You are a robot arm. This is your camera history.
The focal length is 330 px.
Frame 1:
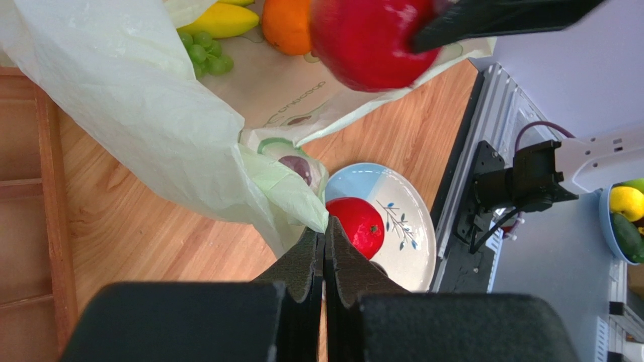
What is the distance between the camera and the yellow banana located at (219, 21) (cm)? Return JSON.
{"result_cm": 34.7}
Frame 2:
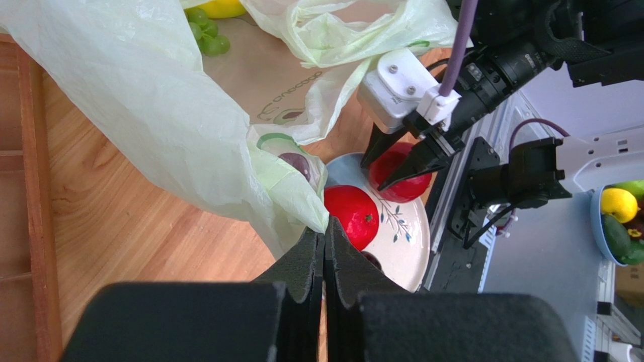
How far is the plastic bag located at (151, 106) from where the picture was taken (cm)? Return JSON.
{"result_cm": 12.2}
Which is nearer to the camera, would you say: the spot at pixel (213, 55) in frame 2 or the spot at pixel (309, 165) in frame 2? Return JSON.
{"result": "spot at pixel (309, 165) in frame 2"}
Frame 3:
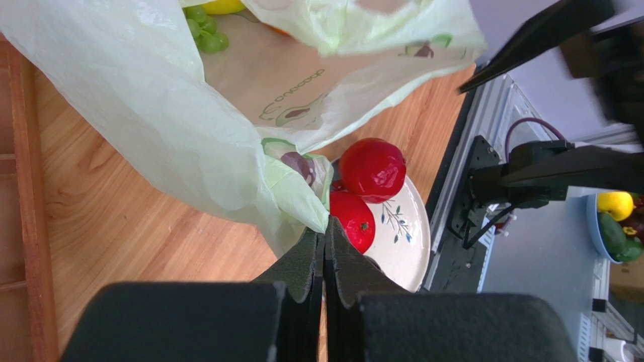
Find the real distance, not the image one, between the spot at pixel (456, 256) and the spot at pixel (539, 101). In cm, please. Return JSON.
{"result_cm": 45.9}
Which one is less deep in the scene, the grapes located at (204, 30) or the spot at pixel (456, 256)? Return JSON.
{"result": "grapes located at (204, 30)"}
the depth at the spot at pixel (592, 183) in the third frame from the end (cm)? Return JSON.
{"result_cm": 40.1}
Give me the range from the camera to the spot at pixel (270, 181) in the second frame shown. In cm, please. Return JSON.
{"result_cm": 12.3}
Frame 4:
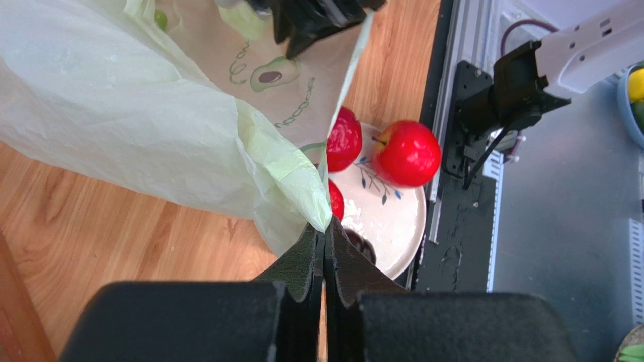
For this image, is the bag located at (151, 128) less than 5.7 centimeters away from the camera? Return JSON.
{"result": false}
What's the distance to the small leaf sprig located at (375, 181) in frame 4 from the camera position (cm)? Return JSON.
{"result_cm": 41.8}
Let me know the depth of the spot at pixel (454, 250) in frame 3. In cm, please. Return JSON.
{"result_cm": 50.6}
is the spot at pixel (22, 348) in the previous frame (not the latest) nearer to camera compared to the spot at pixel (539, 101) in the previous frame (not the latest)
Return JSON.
{"result": true}
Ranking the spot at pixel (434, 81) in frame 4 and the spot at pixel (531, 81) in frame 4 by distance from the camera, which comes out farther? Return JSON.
{"result": "spot at pixel (434, 81) in frame 4"}
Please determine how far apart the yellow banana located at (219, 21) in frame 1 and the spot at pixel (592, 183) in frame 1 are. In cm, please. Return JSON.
{"result_cm": 48.0}
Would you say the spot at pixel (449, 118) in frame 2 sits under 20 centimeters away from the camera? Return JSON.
{"result": false}
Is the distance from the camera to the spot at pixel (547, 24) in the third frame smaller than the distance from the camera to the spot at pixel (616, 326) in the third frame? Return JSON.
{"result": true}
